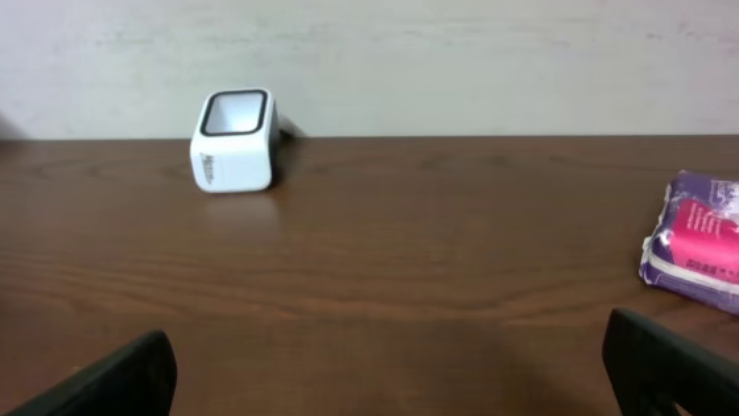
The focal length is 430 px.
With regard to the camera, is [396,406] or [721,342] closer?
[396,406]

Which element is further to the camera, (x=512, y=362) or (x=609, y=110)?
(x=609, y=110)

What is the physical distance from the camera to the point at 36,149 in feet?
2.10

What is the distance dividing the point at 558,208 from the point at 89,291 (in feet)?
1.47

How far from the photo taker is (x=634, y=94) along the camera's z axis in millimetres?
545

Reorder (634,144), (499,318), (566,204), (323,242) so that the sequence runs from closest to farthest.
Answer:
(499,318)
(323,242)
(566,204)
(634,144)

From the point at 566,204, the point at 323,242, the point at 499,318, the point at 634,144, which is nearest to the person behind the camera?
the point at 499,318

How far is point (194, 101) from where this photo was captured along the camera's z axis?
618mm

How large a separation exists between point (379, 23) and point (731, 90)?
1.494 feet

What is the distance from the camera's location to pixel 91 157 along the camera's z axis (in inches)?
23.90

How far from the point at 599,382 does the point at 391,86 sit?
428 millimetres

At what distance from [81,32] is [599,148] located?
0.71 m

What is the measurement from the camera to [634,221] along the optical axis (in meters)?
0.41

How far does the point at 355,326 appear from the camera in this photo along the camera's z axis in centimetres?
32.1

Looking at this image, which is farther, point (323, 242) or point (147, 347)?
point (323, 242)

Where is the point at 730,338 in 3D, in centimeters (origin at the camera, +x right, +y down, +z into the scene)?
(25.0, 9.0, 29.1)

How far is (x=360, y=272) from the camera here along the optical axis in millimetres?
372

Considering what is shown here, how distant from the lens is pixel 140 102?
628 mm

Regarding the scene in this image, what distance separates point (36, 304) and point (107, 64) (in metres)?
0.38

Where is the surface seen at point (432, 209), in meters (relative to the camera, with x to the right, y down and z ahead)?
(0.066, 0.001, 0.450)

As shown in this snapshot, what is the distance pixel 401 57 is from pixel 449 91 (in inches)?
3.08

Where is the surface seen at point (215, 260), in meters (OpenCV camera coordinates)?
(-0.141, 0.049, 0.397)

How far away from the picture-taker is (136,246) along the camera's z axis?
1.383 feet
